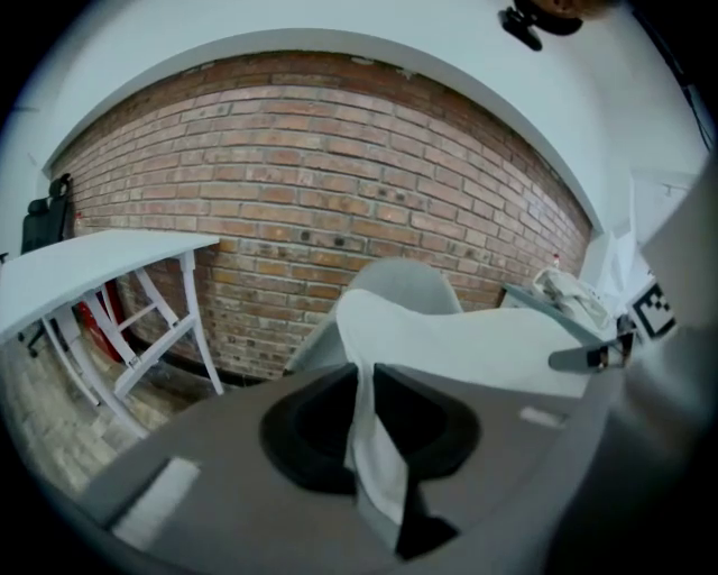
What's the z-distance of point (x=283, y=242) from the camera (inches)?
Depth: 19.9 in.
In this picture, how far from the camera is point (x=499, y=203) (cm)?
It's about 54.6 cm away.
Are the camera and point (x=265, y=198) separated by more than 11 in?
Yes
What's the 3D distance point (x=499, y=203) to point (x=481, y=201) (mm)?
roughly 108 mm
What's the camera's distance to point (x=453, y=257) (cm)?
60.1 cm, roughly.
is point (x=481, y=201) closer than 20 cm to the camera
No
